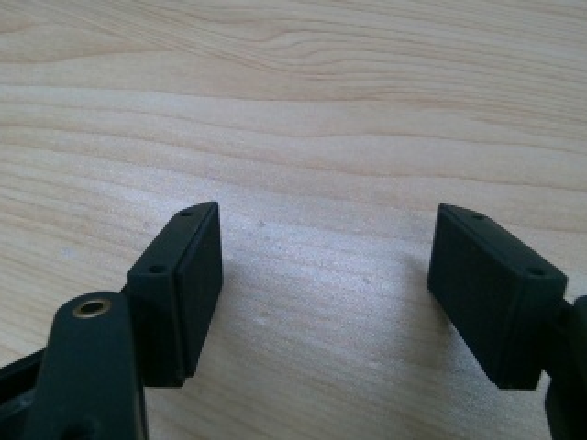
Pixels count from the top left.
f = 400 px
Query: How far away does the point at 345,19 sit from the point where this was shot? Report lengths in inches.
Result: Maybe 6.4 inches.
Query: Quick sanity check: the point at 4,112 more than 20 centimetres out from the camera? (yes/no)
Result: No
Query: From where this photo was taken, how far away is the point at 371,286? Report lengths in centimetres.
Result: Its depth is about 11.0 centimetres.
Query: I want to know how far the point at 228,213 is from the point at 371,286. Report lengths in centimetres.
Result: ~4.7 centimetres
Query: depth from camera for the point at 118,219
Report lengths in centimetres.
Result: 11.8 centimetres, roughly.
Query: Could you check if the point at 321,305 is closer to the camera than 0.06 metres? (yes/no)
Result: No
